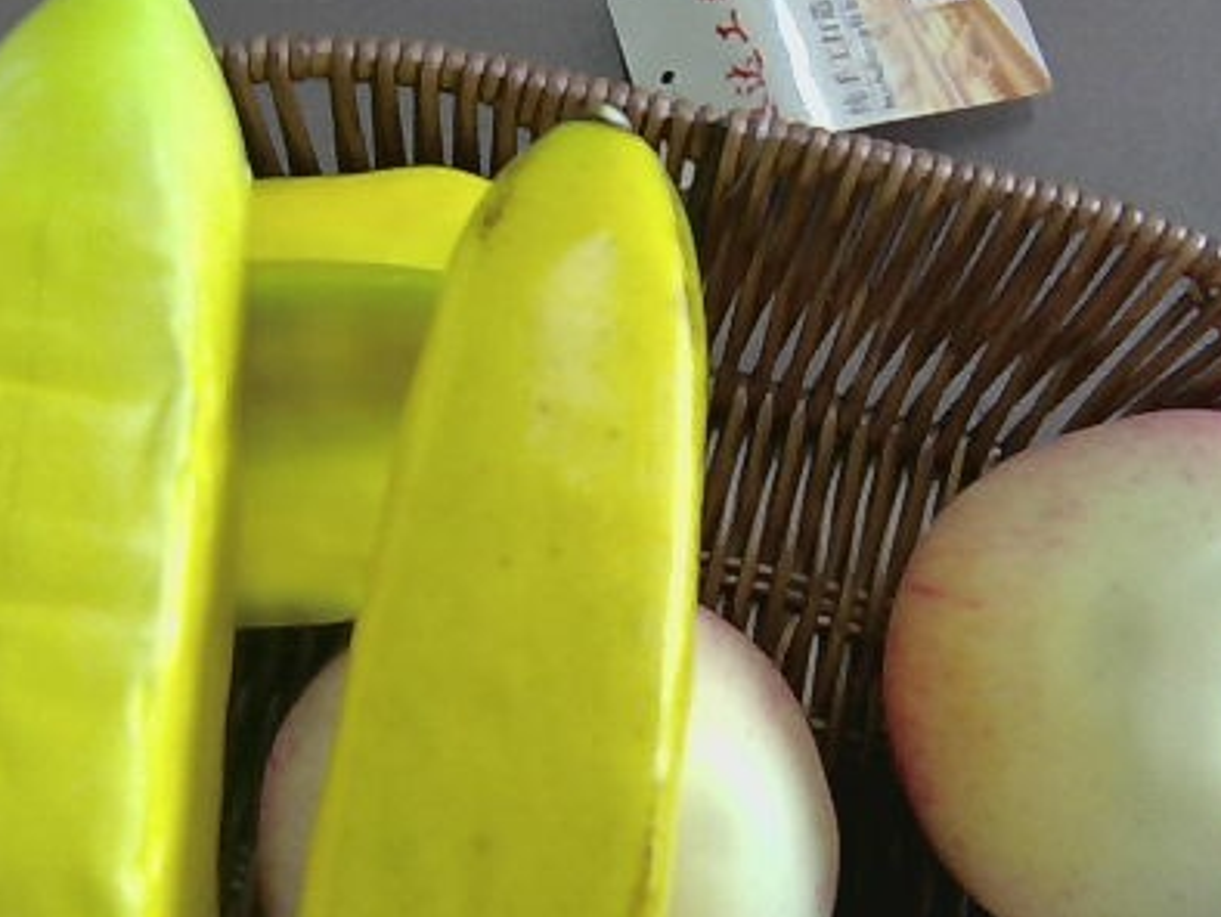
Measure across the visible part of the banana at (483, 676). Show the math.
Actual span ≈ 3.5 cm
Edges: (353, 655), (686, 710)
Apparent span = √((686 − 353)² + (710 − 655)²) = 338 px
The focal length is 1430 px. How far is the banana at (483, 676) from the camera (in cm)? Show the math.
Depth = focal length × actual span / apparent span = 1430 × 3.5 / 338 = 14.8 cm
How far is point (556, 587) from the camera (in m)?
0.15
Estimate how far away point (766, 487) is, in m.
0.25
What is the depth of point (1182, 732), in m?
0.17
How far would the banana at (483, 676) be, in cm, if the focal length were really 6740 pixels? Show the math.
Depth = focal length × actual span / apparent span = 6740 × 3.5 / 338 = 69.8 cm
